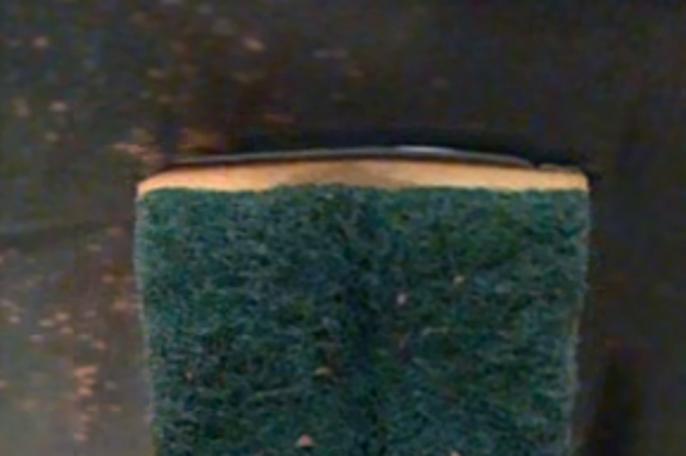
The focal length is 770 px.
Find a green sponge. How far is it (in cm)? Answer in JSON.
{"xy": [366, 350], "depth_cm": 8.3}
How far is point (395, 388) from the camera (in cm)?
8.3
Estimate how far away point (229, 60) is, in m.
0.12
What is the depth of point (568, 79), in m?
0.11
